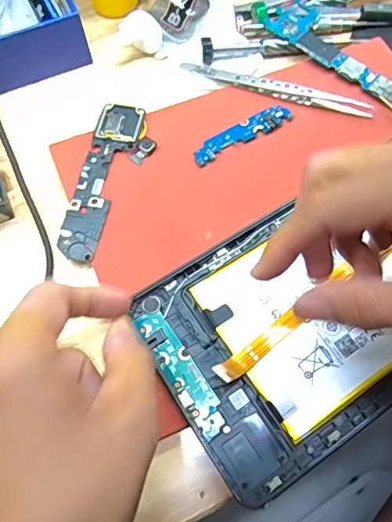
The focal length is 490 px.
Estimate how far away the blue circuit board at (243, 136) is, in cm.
31.9
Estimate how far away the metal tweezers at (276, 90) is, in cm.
33.2
